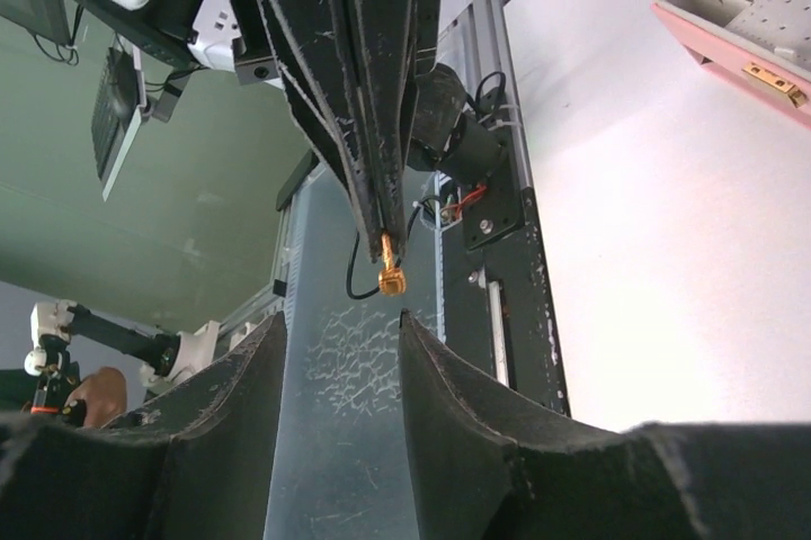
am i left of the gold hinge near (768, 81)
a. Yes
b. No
a.
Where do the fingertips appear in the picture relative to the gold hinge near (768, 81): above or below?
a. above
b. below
b.
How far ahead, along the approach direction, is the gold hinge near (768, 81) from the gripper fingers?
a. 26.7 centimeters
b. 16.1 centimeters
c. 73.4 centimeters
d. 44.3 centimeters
b.
